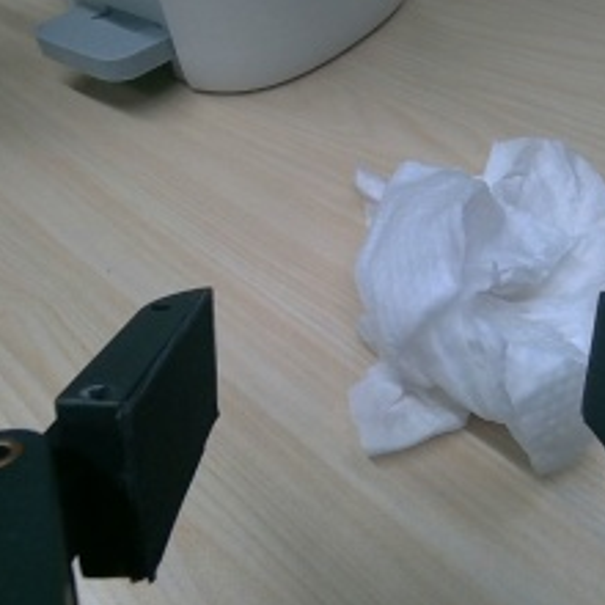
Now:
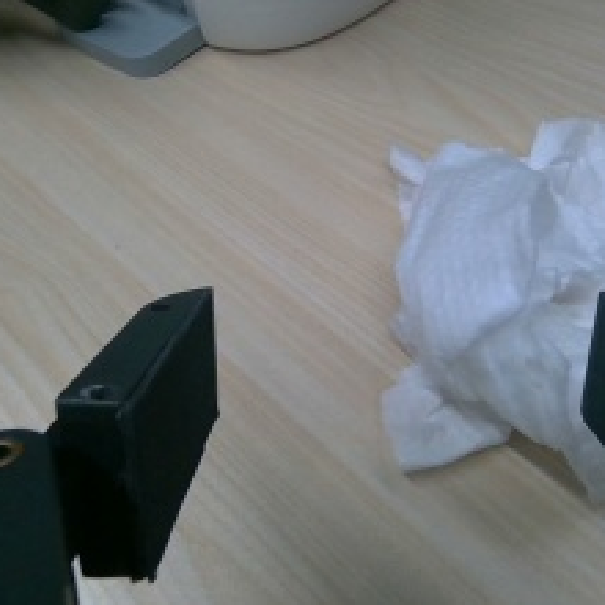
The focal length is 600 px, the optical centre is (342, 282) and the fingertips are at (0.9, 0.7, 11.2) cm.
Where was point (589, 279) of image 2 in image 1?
[534, 275]
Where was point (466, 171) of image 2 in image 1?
[417, 184]
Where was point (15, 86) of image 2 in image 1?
[14, 132]
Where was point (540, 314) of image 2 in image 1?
[480, 302]
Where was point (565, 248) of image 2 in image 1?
[510, 249]
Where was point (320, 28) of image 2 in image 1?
[294, 69]
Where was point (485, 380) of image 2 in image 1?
[434, 364]
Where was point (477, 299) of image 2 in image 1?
[420, 288]
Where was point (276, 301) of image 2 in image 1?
[253, 312]
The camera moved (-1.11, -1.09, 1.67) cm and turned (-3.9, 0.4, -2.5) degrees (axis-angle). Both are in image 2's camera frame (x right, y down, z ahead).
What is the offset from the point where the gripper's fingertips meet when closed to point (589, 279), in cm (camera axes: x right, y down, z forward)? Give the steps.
Same point in image 1: (534, 275)
Lens distortion: small
Without the rotation = (534, 275) rotated by (3.9, -0.4, 2.5) degrees = (531, 242)
Shift in x = 531 − 589 = -58 px
Pixels from centre = 531 − 342 = 189 px
Depth = (focal length × move right − pixels from centre × move ahead) / shift = (600 × (-1.11) − 189 × 1.67) / (-58) = (-666 − 315.63) / (-58) = -981.63 / (-58) = 16.9 cm
Right of the camera = (x − centre x) × depth / focal length = (589 − 342) × 16.9 / 600 = 7.0 cm
Down from the camera = (y − centre y) × depth / focal length = (279 − 282) × 16.9 / 600 = -0.1 cm
Offset = (right, down, depth) − fingertips = (7.0, -0.1, 16.9) − (0.9, 0.7, 11.2) = (6.1, -0.8, 5.7) cm
Between the fingers? no
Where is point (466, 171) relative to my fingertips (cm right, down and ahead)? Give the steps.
Same point in image 1: (417, 184)
Lens distortion: small
Without the rotation = (417, 184) rotated by (3.9, -0.4, 2.5) degrees = (419, 145)
Shift in x = 419 − 466 = -47 px
Pixels from centre = 419 − 342 = 77 px
Depth = (focal length × move right − pixels from centre × move ahead) / shift = (600 × (-1.11) − 77 × 1.67) / (-47) = (-666 − 128.59) / (-47) = -794.59 / (-47) = 16.9 cm
Right of the camera = (x − centre x) × depth / focal length = (466 − 342) × 16.9 / 600 = 3.5 cm
Down from the camera = (y − centre y) × depth / focal length = (171 − 282) × 16.9 / 600 = -3.1 cm
Offset = (right, down, depth) − fingertips = (3.5, -3.1, 16.9) − (0.9, 0.7, 11.2) = (2.6, -3.8, 5.7) cm
Between the fingers? no
